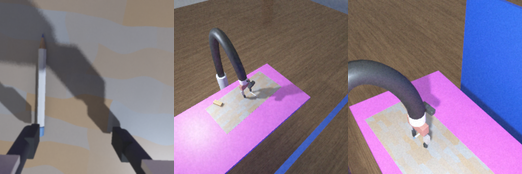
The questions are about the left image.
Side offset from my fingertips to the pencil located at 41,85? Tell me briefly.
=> I'd say 3.1 cm to the left.
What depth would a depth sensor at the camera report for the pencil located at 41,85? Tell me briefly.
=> Estimated at 15.9 cm.
